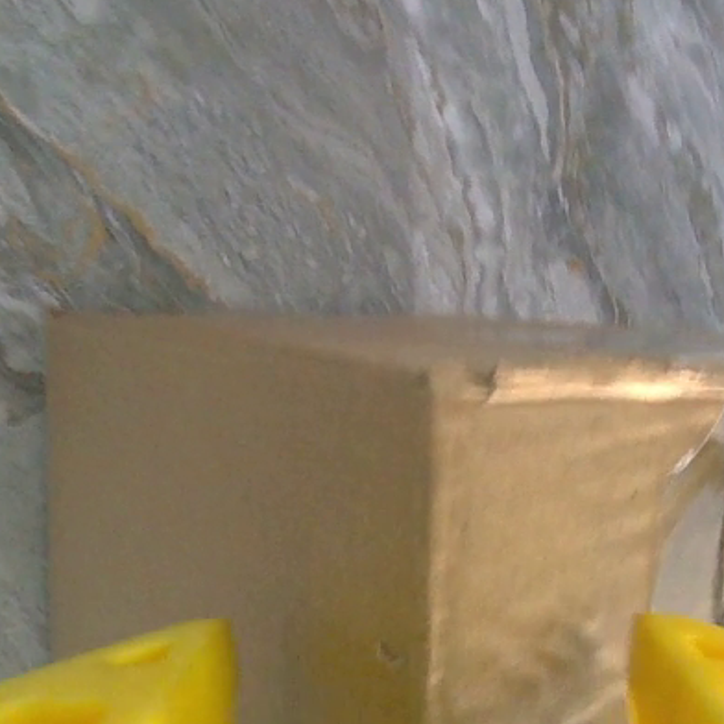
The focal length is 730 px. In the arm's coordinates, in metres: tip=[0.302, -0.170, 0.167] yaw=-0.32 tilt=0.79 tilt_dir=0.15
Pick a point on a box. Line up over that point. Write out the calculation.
Box: pixel (242, 530)
Where the gripper would land: (427, 656)
Offset right in the image ≈ -0.010 m
Offset up in the image ≈ 0.012 m
Image right, in the arm's axes = (cos(yaw), sin(yaw)) = (cos(-0.32), sin(-0.32)) = (0.949, -0.315)
Image up, in the arm's axes = (-sin(yaw), cos(yaw)) = (0.315, 0.949)
Move = offset right * image right + offset up * image up = -0.010 * (0.949, -0.315) + 0.012 * (0.315, 0.949) = (-0.006, 0.015) m
Target = tip + move = (0.302, -0.170) + (-0.006, 0.015) = (0.296, -0.155) m
Length of the move = sqrt((-0.006)^2 + 0.015^2) = 0.016 m
Already lined up (within 0.02 m)? 0.016 < 0.02, so yes
